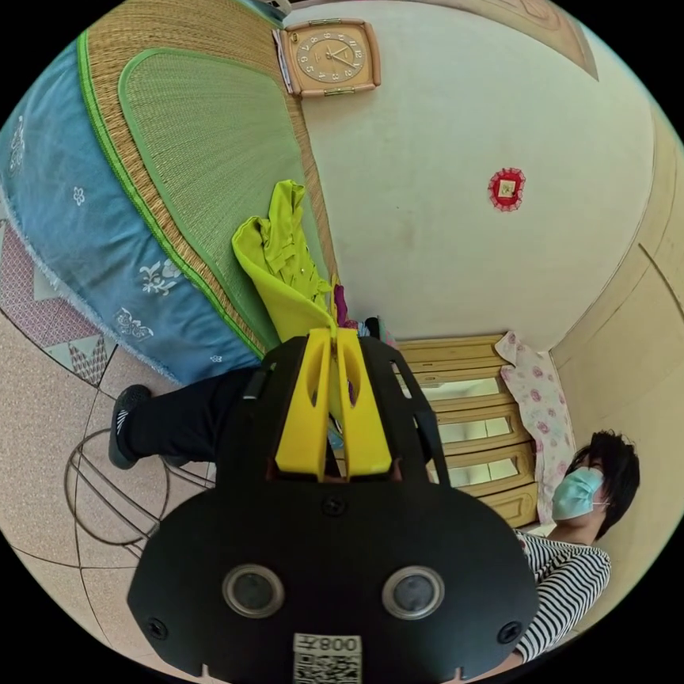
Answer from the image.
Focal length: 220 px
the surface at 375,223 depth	47.1 in.
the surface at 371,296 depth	67.2 in.
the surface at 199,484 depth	22.9 in.
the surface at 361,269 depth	58.8 in.
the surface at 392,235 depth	49.4 in.
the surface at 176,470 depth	23.6 in.
